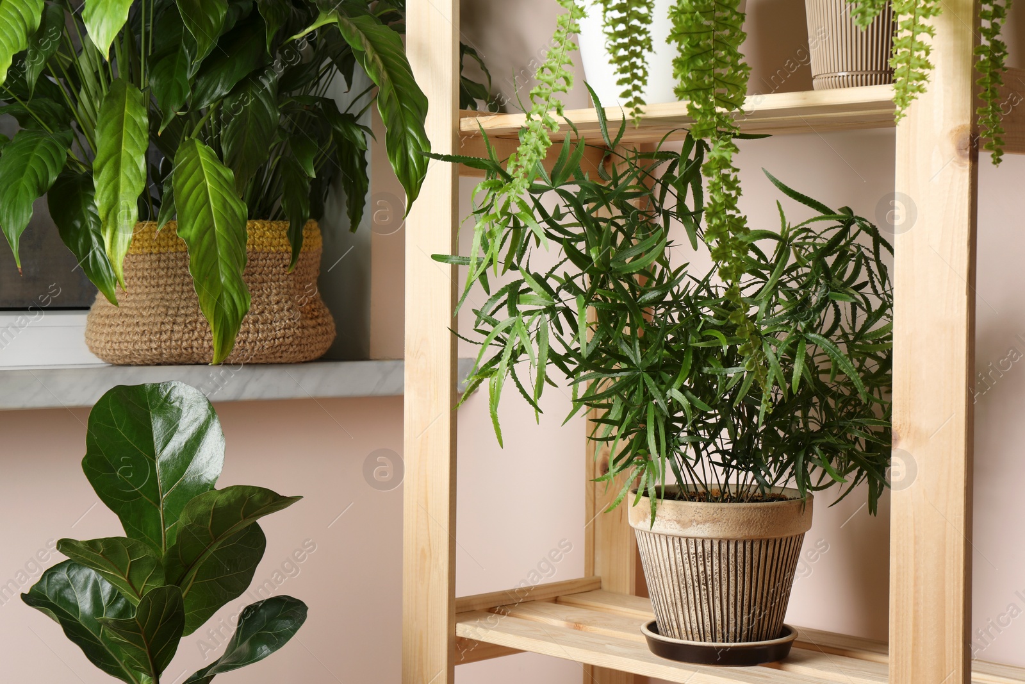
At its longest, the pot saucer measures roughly 0.12 m.
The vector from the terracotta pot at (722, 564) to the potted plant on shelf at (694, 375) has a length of 0.17 m.
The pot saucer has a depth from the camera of 1.26 m.
